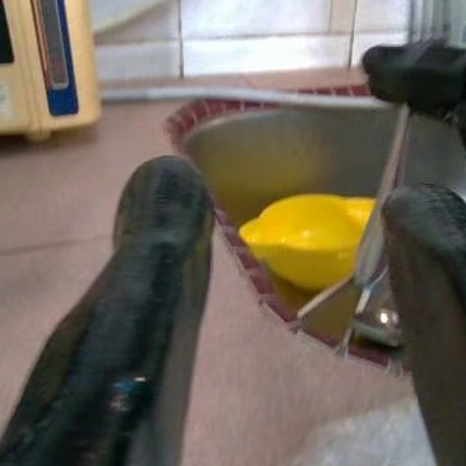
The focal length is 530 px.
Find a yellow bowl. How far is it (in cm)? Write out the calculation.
Location: (306, 236)
Edge pixels: (258, 218), (356, 249)
Apparent span = sqrt((356 - 258)**2 + (249 - 218)**2) = 103 px
Real span ~ 9.5 cm
Depth = focal length * real span / apparent span = 530 * 9.5 / 103 = 48.9 cm
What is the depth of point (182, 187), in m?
0.097
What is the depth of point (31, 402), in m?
0.059
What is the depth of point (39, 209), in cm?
29.0
